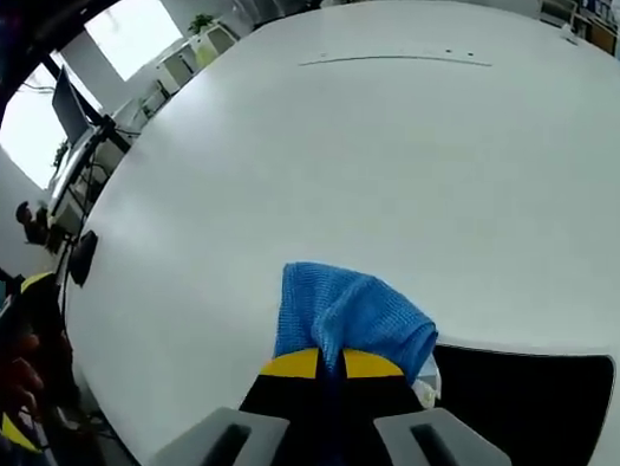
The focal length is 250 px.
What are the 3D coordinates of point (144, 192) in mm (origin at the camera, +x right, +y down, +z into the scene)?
(-257, -65, 321)

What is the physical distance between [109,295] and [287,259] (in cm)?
26.7

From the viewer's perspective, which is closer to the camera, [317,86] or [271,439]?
[271,439]

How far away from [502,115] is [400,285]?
20.9 centimetres

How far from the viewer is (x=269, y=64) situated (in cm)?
39.9

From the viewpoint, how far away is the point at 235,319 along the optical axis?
16.6cm

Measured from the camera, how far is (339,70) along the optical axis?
296 mm

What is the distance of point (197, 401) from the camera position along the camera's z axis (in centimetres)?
14.2

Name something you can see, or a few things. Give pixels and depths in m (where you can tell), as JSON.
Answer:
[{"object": "blue cleaning cloth", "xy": [348, 312], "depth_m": 0.112}, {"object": "mirror", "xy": [528, 407]}]

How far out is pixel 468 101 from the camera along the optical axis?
19.6cm

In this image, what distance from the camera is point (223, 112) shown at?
34.2cm

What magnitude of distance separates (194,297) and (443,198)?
210mm

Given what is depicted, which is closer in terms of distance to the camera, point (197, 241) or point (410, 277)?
point (410, 277)

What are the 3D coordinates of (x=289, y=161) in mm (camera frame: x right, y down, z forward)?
(-19, -67, 225)

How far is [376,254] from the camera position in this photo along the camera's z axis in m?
0.155

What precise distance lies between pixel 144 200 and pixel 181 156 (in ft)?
0.279

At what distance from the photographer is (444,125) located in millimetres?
188
